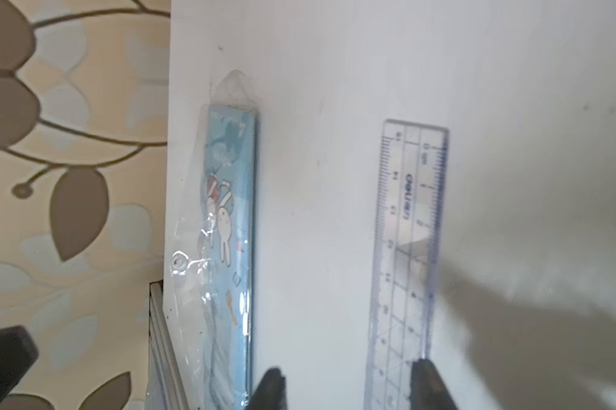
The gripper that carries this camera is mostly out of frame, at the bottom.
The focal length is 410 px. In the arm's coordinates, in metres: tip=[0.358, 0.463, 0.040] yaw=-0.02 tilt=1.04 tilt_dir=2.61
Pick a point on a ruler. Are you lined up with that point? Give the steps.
Ruler: pixel (407, 277)
Spot straight below the gripper: (433, 356)
Offset right in the image ~ -0.010 m
Offset up in the image ~ 0.018 m
Image right, in the arm's axes = (cos(yaw), sin(yaw)) = (cos(-0.02), sin(-0.02)) = (1.000, -0.020)
Image up, in the arm's axes = (-sin(yaw), cos(yaw)) = (0.020, 1.000)
Move = offset right * image right + offset up * image up = -0.010 * (1.000, -0.020) + 0.018 * (0.020, 1.000) = (-0.010, 0.018) m
New position = tip + move = (0.358, 0.463) + (-0.010, 0.018) = (0.348, 0.481) m
Distance to move = sqrt((-0.010)**2 + 0.018**2) = 0.021 m
Lined up (within 0.02 m)? 0.021 >= 0.02, so no
